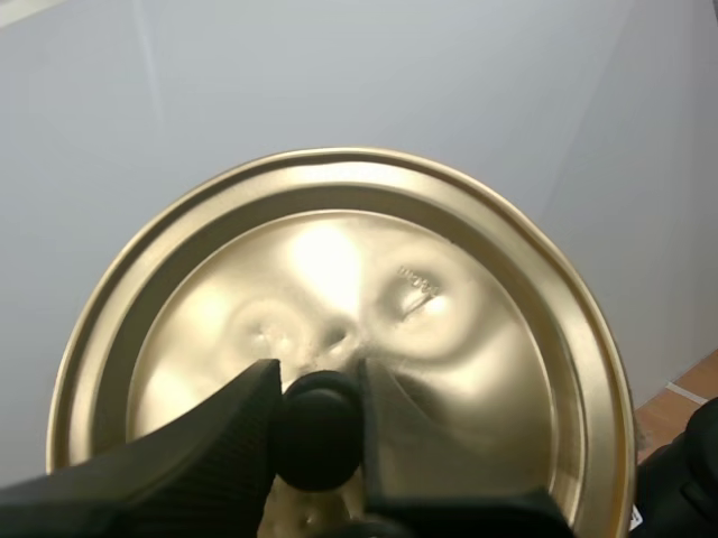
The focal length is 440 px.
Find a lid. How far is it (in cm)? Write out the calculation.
Pixel: (318, 258)
Opposite edges: (94, 295), (618, 360)
Apparent size = √((618 − 94)² + (360 − 295)²) = 528 px
Physical size ≈ 16.1 cm
Distance = focal length × physical size / apparent size = 440 × 16.1 / 528 = 13.4 cm
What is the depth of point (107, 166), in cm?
38.7
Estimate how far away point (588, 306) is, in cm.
12.7
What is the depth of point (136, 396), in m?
0.144
